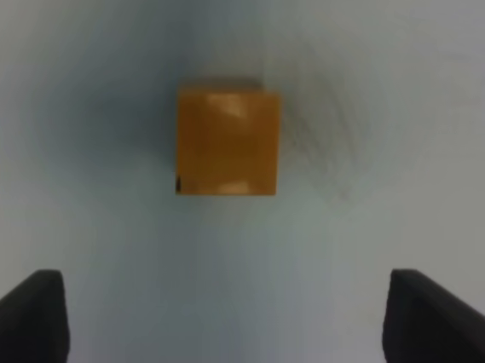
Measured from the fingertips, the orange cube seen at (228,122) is 9.3 centimetres away.
